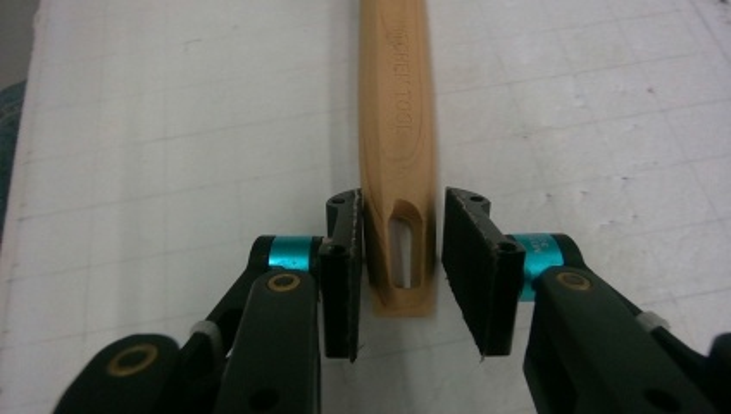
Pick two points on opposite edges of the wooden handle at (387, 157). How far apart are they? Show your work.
True span ≈ 1.8 cm
Edges: (361, 158), (433, 157)
Apparent span = sqrt((433 - 361)^2 + (158 - 157)^2) = 72 px
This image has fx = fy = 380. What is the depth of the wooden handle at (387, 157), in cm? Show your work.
Depth = focal length * true span / apparent span = 380 * 1.8 / 72 = 9.5 cm
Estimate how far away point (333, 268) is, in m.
0.066
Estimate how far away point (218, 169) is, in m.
0.121
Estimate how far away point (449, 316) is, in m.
0.104
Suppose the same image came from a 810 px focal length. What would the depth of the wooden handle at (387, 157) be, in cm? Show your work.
Depth = focal length * true span / apparent span = 810 * 1.8 / 72 = 20.2 cm
